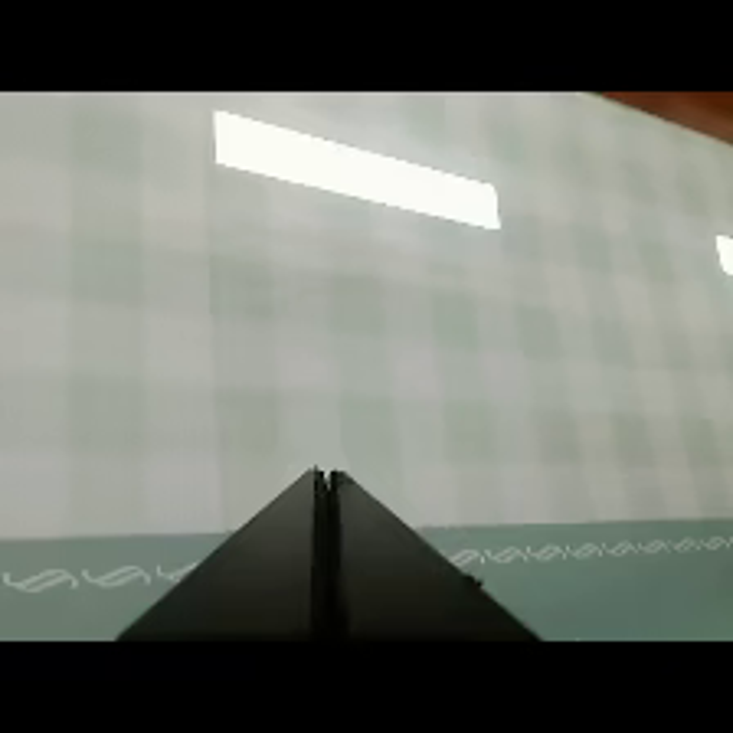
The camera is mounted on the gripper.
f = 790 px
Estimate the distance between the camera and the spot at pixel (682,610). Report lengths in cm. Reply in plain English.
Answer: In this image, the depth of the spot at pixel (682,610) is roughly 55.6 centimeters.
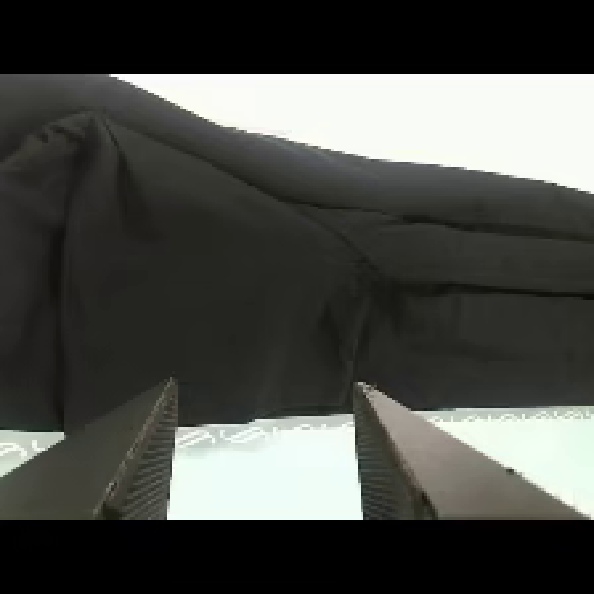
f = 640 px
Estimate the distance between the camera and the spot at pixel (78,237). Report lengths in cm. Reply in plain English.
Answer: In this image, the depth of the spot at pixel (78,237) is roughly 33.5 centimeters.
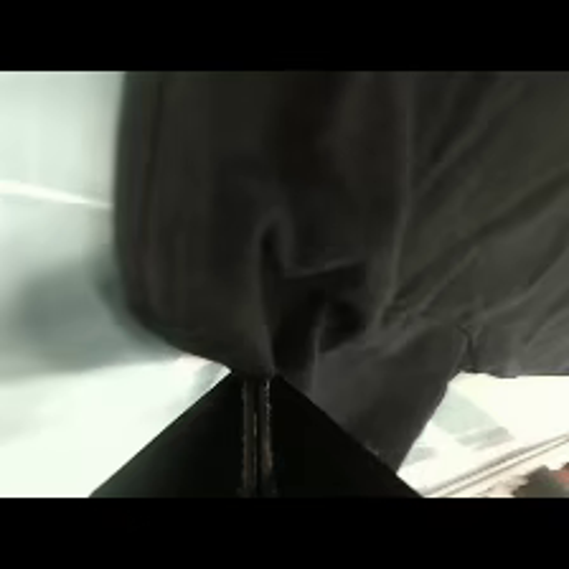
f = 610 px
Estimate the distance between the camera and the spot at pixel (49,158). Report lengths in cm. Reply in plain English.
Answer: In this image, the depth of the spot at pixel (49,158) is roughly 10.3 centimeters.
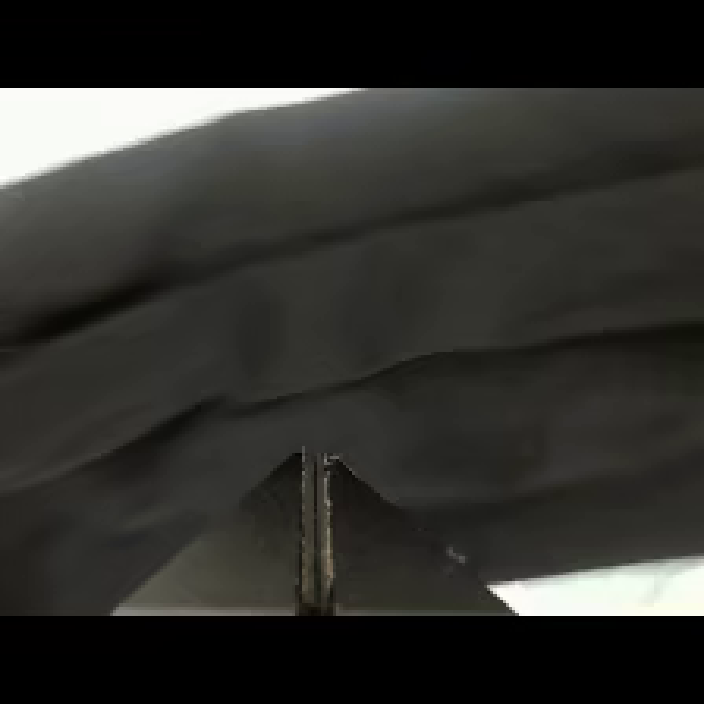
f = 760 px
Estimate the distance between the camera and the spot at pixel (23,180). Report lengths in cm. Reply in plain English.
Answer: In this image, the depth of the spot at pixel (23,180) is roughly 23.3 centimeters.
